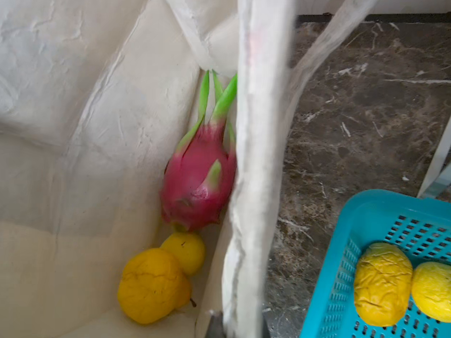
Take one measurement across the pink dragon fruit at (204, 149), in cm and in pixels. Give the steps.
Actual size ≈ 15.6 cm
Edges: (188, 230), (219, 81)
Size in pixels = √((219 − 188)² + (230 − 81)²) = 152 px
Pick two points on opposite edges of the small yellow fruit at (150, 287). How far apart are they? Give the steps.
Actual size ≈ 6.7 cm
Edges: (134, 256), (166, 315)
Size in pixels = √((166 − 134)² + (315 − 256)²) = 67 px
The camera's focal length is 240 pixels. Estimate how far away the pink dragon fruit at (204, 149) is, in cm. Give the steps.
Distance = focal length × actual size / size in pixels = 240 × 15.6 / 152 = 24.6 cm
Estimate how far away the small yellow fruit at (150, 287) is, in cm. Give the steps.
Distance = focal length × actual size / size in pixels = 240 × 6.7 / 67 = 24.0 cm
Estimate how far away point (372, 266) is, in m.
0.266
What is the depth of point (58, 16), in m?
0.158
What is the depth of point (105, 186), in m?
0.251
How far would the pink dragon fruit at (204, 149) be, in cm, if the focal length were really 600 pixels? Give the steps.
Distance = focal length × actual size / size in pixels = 600 × 15.6 / 152 = 61.6 cm
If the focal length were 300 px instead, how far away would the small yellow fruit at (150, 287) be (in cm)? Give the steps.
Distance = focal length × actual size / size in pixels = 300 × 6.7 / 67 = 30.0 cm
